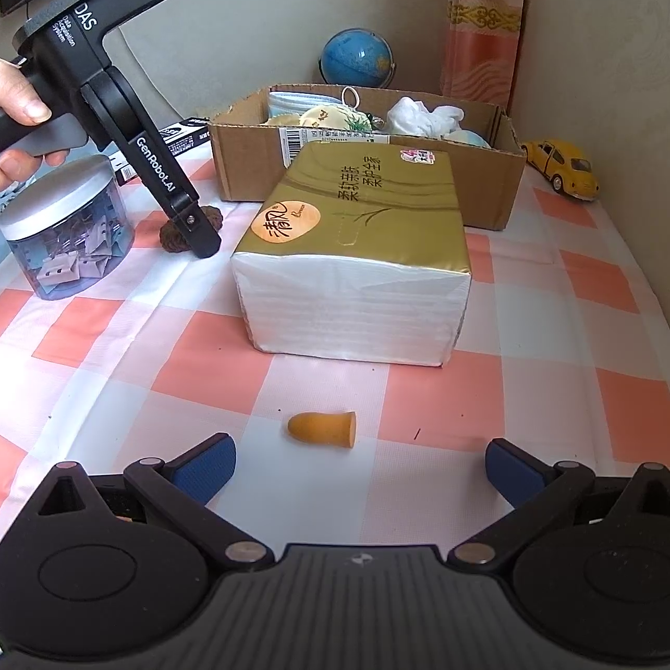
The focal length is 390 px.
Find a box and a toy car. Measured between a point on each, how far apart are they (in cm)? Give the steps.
Box: at (353, 264), depth ~ 14.3 cm
Toy car: at (558, 160), depth ~ 32.4 cm
Gap across the image ~ 25.7 cm
Depth gap = 32.4 - 14.3 = 18.1 cm
Distance = sqrt(gap across the image**2 + depth gap**2) = sqrt(25.7**2 + 18.1**2) = 31.4 cm
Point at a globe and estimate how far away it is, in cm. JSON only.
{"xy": [355, 57], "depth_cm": 81.6}
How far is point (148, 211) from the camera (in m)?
0.288
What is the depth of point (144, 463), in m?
0.085
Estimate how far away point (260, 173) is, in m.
0.261
